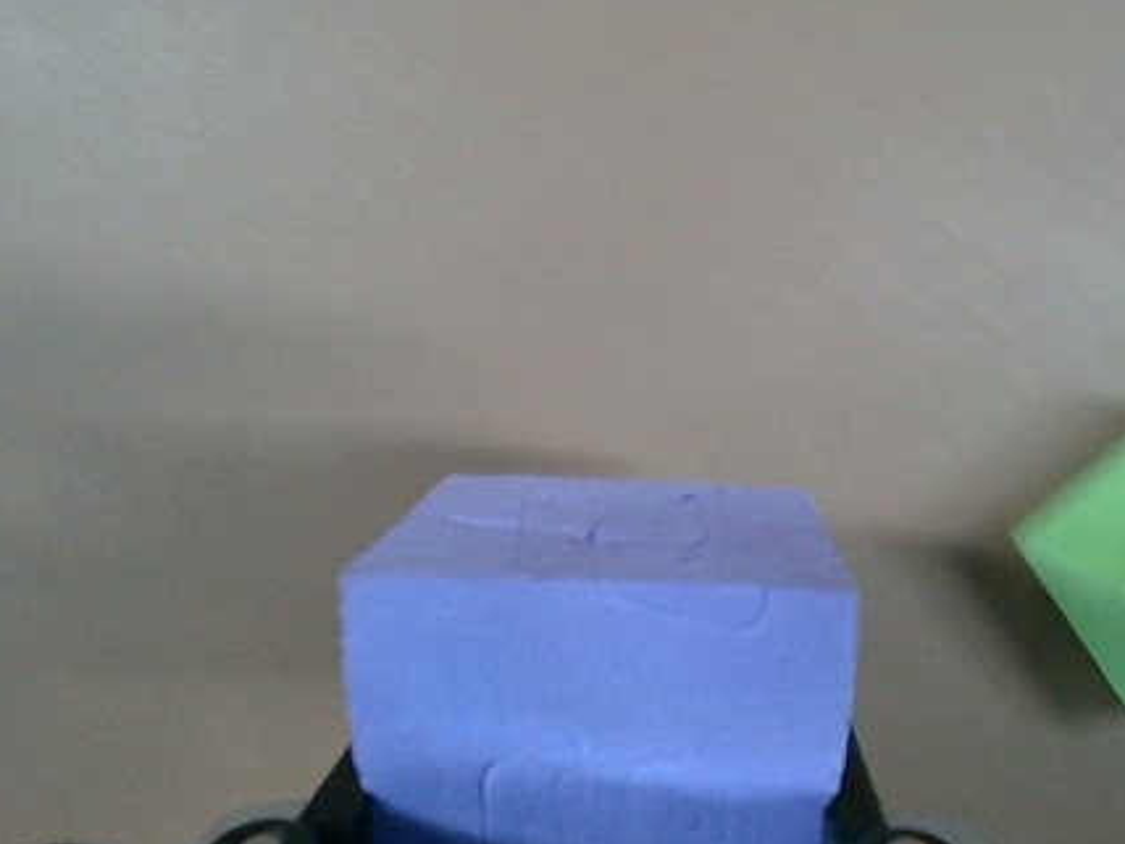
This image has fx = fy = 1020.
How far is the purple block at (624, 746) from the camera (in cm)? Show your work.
Physical size ≈ 5.7 cm
Opposite edges: (356, 744), (845, 749)
Size in pixels = sqrt((845 - 356)^2 + (749 - 744)^2) = 489 px
Depth = focal length * physical size / size in pixels = 1020 * 5.7 / 489 = 11.9 cm
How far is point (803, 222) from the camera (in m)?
0.256
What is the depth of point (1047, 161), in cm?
25.8
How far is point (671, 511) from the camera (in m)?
0.149
